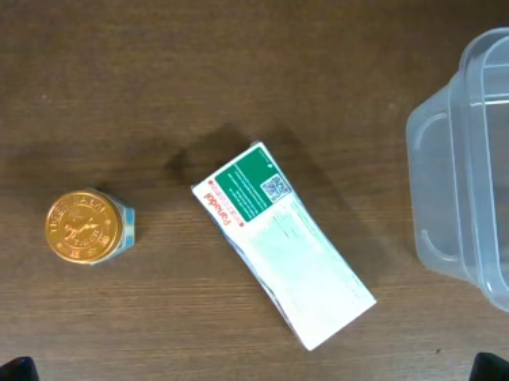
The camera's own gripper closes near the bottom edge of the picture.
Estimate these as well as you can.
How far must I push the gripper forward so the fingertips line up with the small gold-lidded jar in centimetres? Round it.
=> 14
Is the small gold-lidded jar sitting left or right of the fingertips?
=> left
